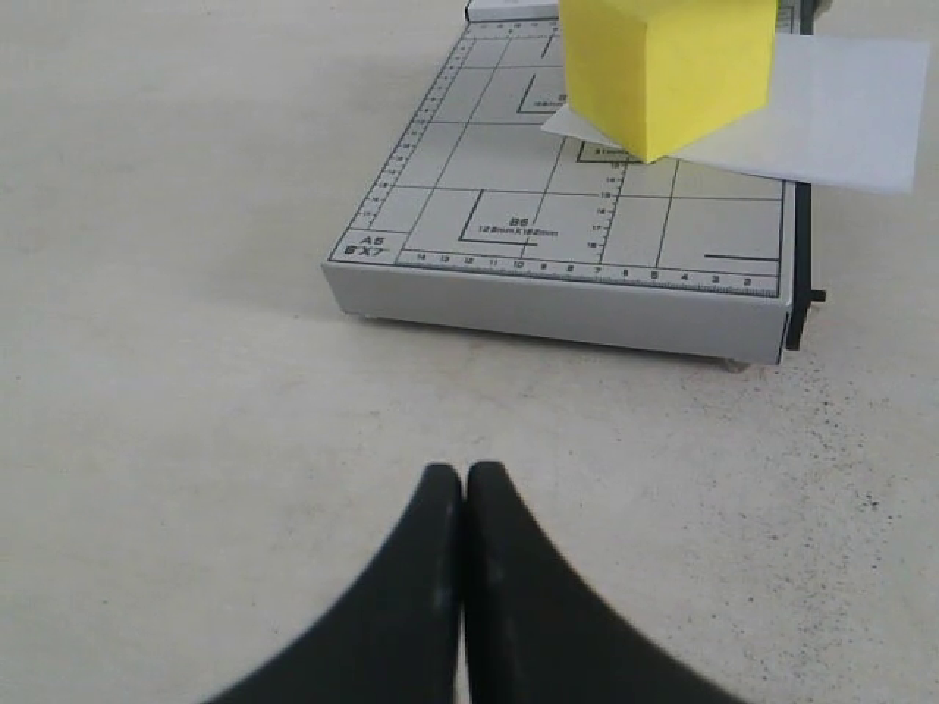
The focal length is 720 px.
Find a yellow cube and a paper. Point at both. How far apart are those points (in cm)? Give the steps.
Yellow cube: at (660, 72), depth ≈ 27.2 cm
Paper: at (839, 121), depth ≈ 29.4 cm
Gap across the image ≈ 7.9 cm
Depth gap = 29.4 - 27.2 = 2.2 cm
Total distance = sqrt(gap across the image^2 + depth gap^2) = sqrt(7.9^2 + 2.2^2) = 8.2 cm
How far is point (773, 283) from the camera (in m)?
0.24
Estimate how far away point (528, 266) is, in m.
0.27
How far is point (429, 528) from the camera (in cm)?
9.3
